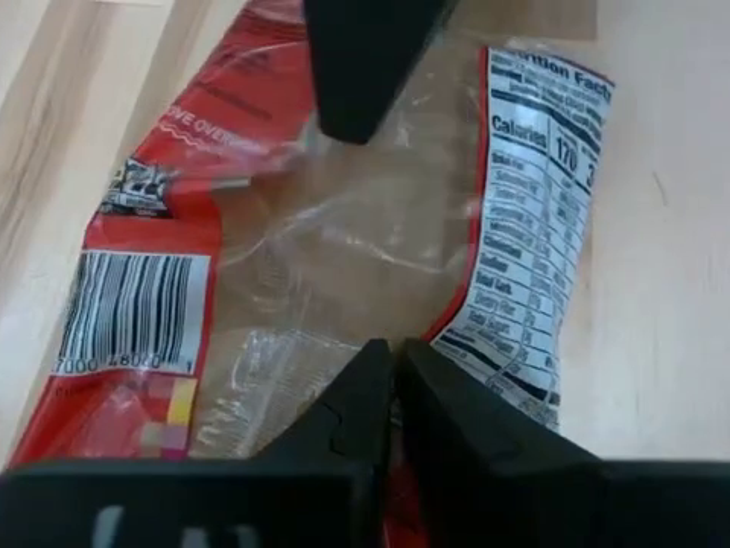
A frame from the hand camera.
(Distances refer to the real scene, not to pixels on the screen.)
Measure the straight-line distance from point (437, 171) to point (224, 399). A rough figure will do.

7 cm

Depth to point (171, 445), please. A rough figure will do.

10 cm

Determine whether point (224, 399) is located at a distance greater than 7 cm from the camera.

yes

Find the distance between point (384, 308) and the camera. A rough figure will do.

11 cm

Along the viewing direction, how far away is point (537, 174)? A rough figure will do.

12 cm

